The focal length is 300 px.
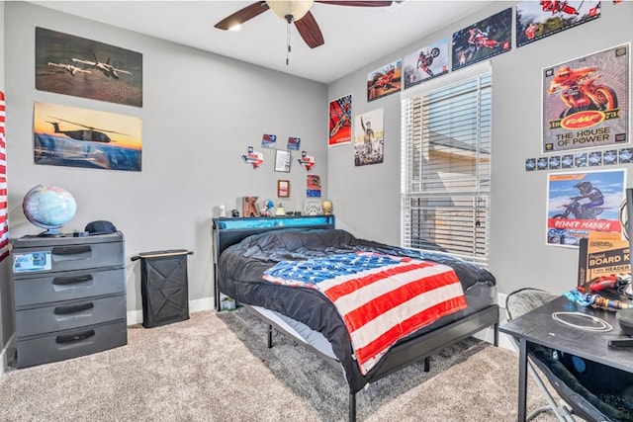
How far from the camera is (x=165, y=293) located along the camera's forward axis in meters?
3.06

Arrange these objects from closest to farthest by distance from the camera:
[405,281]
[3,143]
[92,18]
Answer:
[405,281], [3,143], [92,18]

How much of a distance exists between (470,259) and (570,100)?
1504mm

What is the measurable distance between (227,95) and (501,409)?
151 inches

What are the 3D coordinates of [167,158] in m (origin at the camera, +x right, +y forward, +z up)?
(-1.61, 3.28, 0.57)

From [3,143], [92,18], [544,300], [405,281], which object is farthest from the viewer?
[92,18]

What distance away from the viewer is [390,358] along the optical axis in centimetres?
175

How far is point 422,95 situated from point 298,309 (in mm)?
2656

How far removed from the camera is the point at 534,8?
7.88 ft

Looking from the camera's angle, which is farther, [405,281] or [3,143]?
[3,143]

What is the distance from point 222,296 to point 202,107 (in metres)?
2.21

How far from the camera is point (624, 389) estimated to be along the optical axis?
3.96ft

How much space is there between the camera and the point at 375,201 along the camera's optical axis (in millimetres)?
3836

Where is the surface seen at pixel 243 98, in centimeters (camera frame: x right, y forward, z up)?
(-90, 378, 140)

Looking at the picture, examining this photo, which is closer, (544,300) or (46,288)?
(544,300)

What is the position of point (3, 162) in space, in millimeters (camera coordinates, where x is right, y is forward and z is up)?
(-2463, 2389, 381)

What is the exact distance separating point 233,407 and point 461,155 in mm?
2824

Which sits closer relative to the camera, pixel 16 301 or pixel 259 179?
pixel 16 301

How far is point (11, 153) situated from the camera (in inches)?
102

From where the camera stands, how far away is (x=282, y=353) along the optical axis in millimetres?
2455

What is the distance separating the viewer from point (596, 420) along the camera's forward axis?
0.98 meters

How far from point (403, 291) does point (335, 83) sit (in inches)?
135

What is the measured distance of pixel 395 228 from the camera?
3.60 m
